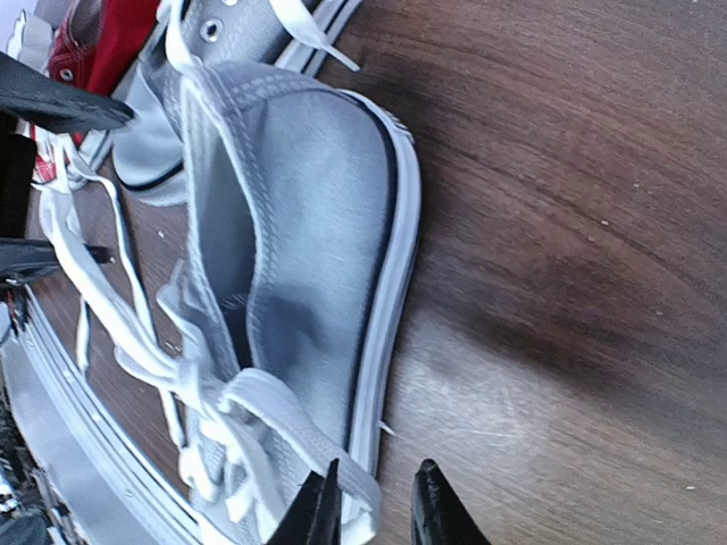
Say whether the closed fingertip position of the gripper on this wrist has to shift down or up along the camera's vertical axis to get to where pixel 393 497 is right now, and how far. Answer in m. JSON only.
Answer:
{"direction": "down", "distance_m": 0.051}

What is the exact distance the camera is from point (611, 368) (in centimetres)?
11.2

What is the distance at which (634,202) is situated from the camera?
0.340 feet

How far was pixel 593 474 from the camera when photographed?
117mm

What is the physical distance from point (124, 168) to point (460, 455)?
194mm

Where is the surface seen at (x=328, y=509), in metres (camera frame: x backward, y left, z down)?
(-0.073, 0.009, 0.052)

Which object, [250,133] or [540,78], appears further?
[540,78]

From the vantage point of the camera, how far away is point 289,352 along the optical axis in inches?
4.71

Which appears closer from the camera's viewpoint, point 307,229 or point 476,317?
point 307,229

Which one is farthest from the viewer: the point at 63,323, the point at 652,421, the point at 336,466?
the point at 63,323

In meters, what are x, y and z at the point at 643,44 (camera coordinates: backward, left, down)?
(-0.092, -0.093, -0.077)

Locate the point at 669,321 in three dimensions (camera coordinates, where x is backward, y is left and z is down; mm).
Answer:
(-102, -101, 17)

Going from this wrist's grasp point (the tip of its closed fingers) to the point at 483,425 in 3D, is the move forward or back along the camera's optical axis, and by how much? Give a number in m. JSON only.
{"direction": "forward", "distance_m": 0.043}

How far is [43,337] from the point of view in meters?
0.36

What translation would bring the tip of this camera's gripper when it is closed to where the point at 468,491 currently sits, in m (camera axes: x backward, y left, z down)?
(-0.049, -0.040, 0.039)

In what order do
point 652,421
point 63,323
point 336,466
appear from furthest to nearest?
point 63,323
point 652,421
point 336,466

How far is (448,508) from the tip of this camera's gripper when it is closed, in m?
0.03

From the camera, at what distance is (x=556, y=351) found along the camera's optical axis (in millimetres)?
121

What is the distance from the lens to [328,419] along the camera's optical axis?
127 mm

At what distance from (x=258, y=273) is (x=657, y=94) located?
14.3 centimetres

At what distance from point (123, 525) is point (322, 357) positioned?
0.46 m

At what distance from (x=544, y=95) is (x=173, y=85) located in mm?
136

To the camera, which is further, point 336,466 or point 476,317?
point 476,317

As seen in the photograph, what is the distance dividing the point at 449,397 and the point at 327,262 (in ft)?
0.24

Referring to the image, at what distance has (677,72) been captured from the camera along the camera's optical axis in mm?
89

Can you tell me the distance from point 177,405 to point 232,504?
0.381ft

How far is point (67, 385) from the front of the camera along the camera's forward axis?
33.5 cm
